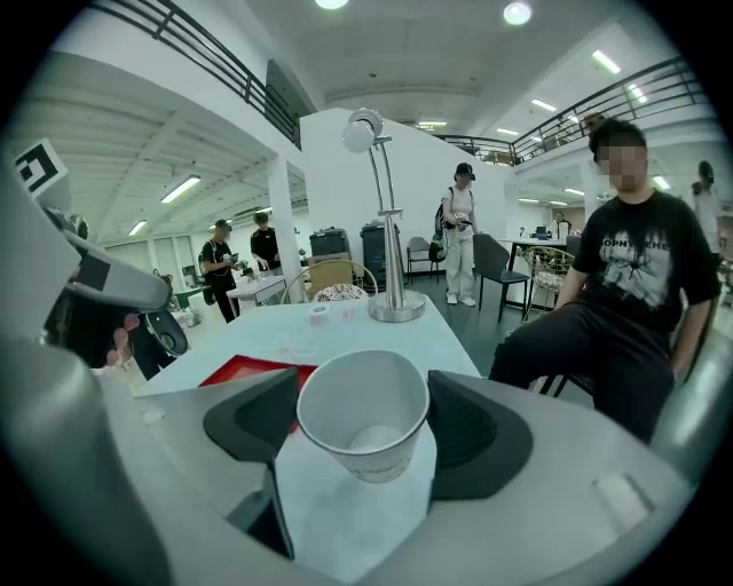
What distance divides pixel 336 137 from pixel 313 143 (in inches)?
18.14

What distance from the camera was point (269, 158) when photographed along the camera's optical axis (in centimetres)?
212.0

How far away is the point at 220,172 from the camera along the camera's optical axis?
7.518ft

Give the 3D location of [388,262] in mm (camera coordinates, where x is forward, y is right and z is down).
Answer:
(404, 57, -61)

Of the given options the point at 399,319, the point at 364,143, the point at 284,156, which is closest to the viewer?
the point at 364,143

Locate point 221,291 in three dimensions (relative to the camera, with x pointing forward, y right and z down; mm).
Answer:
(1777, -1746, 32)

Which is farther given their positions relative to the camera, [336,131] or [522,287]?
[336,131]

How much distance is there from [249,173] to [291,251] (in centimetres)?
195.6

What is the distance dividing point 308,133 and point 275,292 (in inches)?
123.55

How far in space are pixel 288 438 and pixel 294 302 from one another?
2544mm

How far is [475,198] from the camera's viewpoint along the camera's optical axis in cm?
269.4

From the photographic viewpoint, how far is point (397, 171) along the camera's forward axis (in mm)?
2704

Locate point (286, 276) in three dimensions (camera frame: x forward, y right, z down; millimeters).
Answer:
(2493, -1172, -185)

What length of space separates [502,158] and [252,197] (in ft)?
23.245

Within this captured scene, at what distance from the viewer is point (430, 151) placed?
254.4 centimetres

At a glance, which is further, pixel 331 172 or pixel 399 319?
pixel 331 172

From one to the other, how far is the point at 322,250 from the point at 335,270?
1.363ft

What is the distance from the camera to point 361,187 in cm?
283.8

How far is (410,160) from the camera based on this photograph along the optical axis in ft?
8.628

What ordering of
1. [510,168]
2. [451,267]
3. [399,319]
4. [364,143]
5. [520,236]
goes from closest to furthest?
[364,143], [399,319], [451,267], [510,168], [520,236]

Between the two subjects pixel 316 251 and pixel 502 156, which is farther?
pixel 502 156

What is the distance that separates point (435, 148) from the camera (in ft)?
8.236

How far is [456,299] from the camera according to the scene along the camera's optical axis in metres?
1.970
